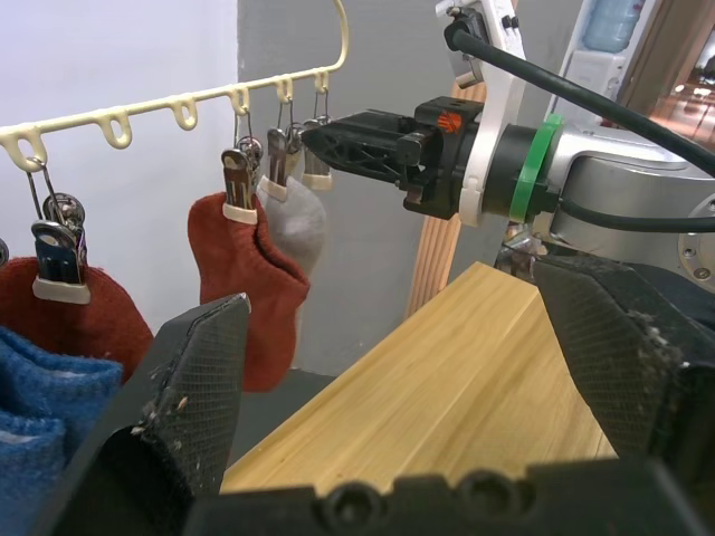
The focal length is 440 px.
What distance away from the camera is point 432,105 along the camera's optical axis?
0.219m

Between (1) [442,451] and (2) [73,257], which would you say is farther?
(1) [442,451]

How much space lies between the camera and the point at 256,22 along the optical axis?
847 mm

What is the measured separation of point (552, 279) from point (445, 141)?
0.132m

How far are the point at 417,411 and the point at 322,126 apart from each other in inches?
11.24

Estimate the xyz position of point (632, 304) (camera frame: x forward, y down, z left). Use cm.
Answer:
(7.3, 0.6, -4.5)

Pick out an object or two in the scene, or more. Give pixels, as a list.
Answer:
- grey sock (293, 218)

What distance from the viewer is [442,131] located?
216mm

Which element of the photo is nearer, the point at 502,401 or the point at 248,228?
the point at 248,228

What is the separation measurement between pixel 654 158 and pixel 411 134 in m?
0.104

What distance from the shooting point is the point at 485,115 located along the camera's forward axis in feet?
0.668

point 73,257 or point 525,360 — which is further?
point 525,360

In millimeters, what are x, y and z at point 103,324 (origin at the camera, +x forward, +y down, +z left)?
(167, 22, 98)

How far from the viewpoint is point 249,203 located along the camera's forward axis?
0.229 metres

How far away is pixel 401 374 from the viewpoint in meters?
0.452

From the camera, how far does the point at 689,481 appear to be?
0.064m

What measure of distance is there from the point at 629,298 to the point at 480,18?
16.4 cm

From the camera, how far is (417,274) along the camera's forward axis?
54.1 centimetres
